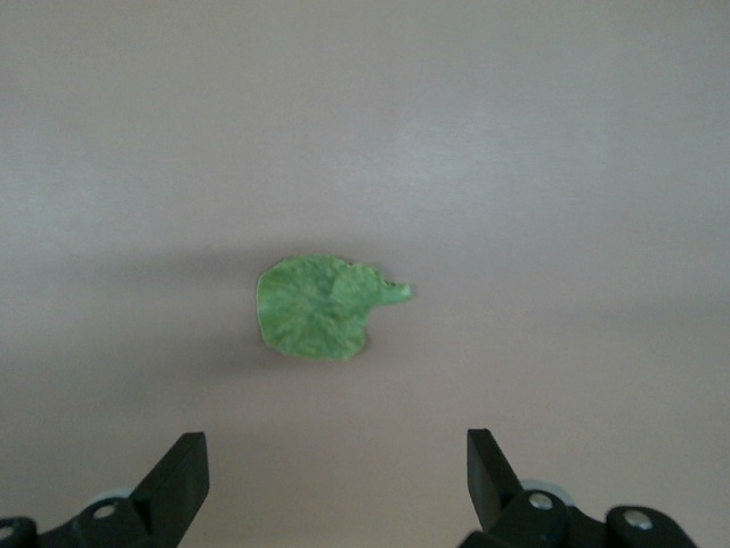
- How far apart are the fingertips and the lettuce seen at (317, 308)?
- About 266 millimetres.
